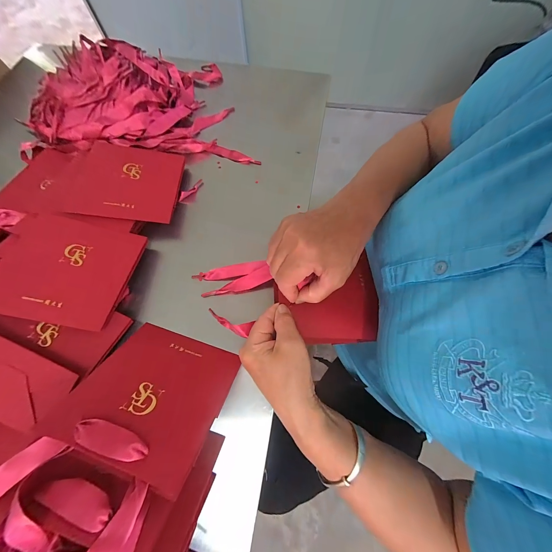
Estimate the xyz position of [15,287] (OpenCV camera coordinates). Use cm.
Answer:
(-30.5, 1.4, 27.4)

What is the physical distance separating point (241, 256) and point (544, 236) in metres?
0.369

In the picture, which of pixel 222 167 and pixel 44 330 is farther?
pixel 222 167

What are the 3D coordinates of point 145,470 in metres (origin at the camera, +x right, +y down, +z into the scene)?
(-0.103, 0.153, 0.184)

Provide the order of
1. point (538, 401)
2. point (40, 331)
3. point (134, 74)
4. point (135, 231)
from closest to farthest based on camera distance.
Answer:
point (538, 401) < point (40, 331) < point (135, 231) < point (134, 74)

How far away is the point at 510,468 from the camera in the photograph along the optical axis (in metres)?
0.145

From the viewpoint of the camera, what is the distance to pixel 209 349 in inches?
11.54

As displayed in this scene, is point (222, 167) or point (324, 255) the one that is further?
point (222, 167)

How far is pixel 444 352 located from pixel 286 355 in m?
0.127

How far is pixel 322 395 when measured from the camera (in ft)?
1.706

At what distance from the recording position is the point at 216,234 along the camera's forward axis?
16.65 inches

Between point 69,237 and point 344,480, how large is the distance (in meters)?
0.423

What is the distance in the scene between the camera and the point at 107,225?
33.2cm

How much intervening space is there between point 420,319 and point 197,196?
375 mm

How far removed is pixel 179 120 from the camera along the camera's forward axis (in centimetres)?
44.8

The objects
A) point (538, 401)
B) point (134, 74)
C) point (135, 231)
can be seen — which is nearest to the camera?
point (538, 401)

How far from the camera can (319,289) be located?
0.237 metres

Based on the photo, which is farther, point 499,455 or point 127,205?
point 127,205

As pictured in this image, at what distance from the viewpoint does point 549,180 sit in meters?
0.151

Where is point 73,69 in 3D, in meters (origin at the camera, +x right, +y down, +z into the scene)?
(-0.344, -0.352, 0.398)

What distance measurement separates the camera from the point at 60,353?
0.875ft

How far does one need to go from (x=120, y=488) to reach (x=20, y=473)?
7.7 centimetres
